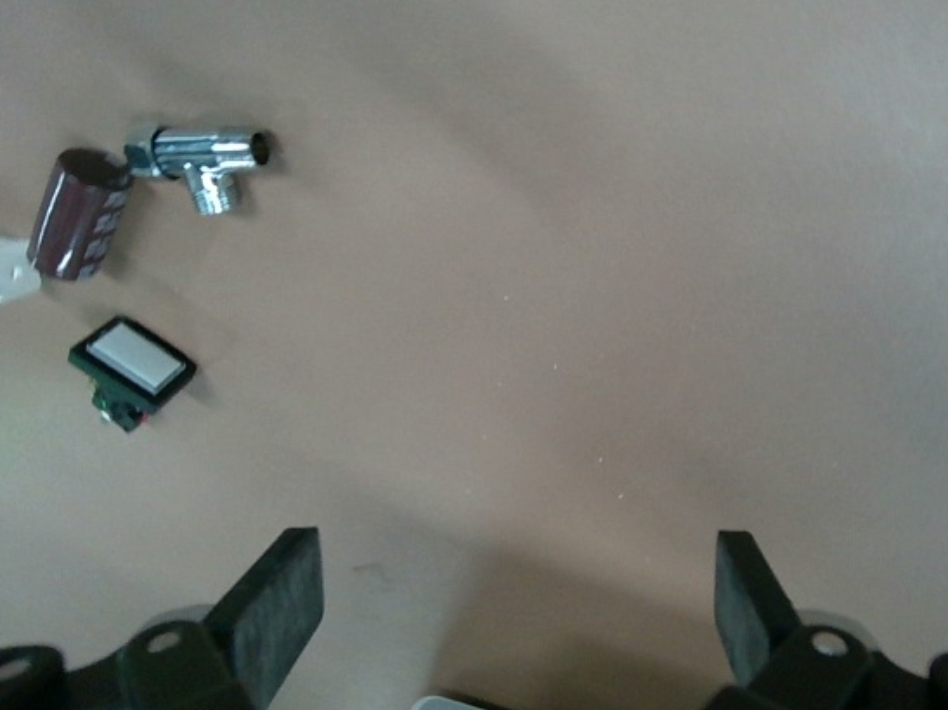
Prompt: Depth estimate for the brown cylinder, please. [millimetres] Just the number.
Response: 299

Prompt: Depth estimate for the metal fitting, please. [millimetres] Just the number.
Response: 288

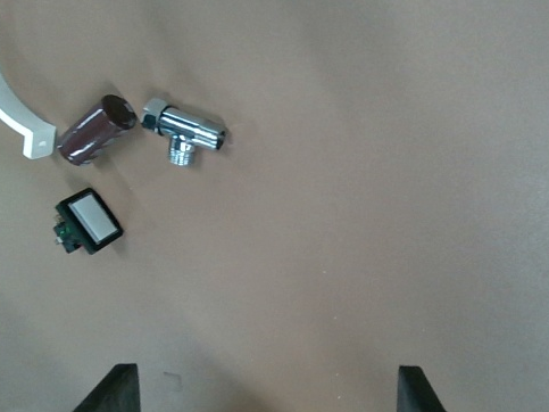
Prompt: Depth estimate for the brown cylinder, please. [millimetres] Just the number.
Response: 319

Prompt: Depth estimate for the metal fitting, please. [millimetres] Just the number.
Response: 310

